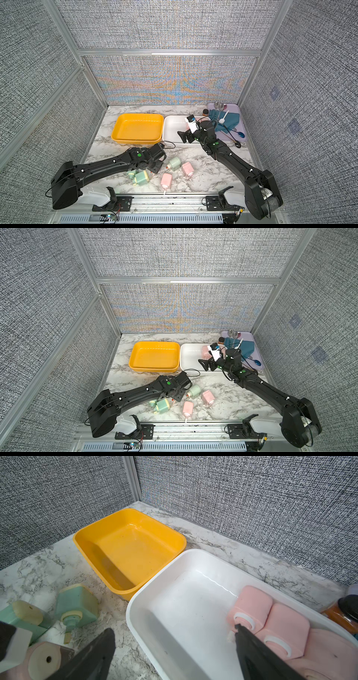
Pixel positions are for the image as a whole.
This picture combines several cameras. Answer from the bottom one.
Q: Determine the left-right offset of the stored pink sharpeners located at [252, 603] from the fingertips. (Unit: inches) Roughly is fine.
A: About 6 in to the right.
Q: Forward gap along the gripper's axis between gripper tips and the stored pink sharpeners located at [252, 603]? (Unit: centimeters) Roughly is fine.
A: Looks like 12 cm.
